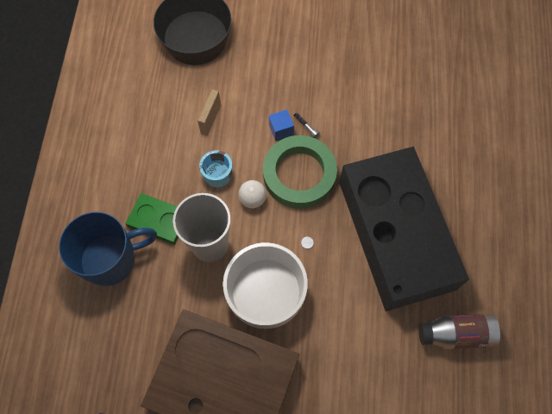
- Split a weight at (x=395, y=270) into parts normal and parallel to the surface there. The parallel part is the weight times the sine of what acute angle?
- 0°
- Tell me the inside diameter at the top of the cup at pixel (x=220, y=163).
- 4.2 centimetres
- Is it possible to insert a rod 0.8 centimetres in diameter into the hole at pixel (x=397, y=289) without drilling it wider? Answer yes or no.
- yes
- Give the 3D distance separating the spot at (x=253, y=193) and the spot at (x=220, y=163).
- 9.2 centimetres
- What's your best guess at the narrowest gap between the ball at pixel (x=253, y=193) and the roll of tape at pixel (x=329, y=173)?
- 0.6 centimetres
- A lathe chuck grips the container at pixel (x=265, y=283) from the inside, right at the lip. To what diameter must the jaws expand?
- 10.8 centimetres
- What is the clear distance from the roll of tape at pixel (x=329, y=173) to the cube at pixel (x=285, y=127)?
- 1.2 centimetres
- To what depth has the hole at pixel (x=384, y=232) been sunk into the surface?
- 3.1 centimetres
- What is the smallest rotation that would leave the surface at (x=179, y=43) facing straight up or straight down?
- 0°
